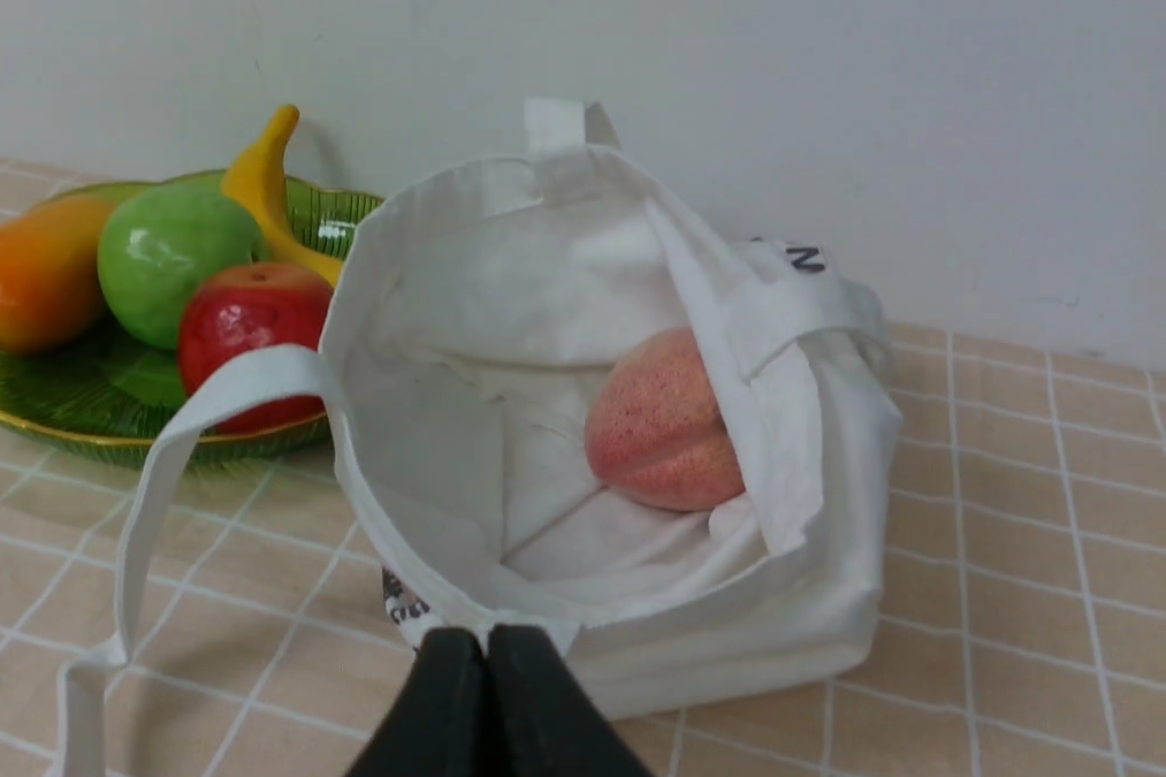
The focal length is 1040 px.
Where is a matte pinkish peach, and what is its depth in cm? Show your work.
Pixel: (664, 421)
Opposite edges: (626, 356), (681, 512)
Apparent span = √((681 - 626)² + (512 - 356)²) = 165 px
Physical span ≈ 6.8 cm
Distance from the camera = focal length · physical span / apparent span = 1040 · 6.8 / 165 = 42.9 cm
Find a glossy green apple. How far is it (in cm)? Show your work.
Pixel: (176, 258)
Opposite edges: (112, 312), (227, 195)
Apparent span = √((227 - 112)² + (312 - 195)²) = 164 px
Physical span ≈ 7.8 cm
Distance from the camera = focal length · physical span / apparent span = 1040 · 7.8 / 164 = 49.5 cm
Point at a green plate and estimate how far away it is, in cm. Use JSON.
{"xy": [51, 398], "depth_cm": 49.3}
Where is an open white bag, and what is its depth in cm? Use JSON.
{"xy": [730, 644], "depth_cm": 32.3}
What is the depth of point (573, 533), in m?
0.433
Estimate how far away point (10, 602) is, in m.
0.395
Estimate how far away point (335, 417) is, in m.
0.356
